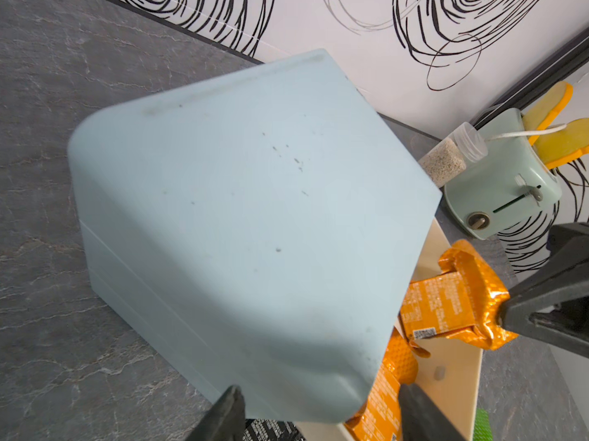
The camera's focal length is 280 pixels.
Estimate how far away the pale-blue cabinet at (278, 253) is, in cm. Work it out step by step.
Physical size: about 12.8 cm
Edge pixels: (148, 96), (376, 372)
Size in pixels = sqrt((376 - 148)^2 + (372 - 96)^2) = 358 px
Depth = focal length * physical size / size in pixels = 280 * 12.8 / 358 = 10.0 cm
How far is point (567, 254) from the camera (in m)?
0.177
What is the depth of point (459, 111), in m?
0.725
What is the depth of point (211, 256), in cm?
9.4
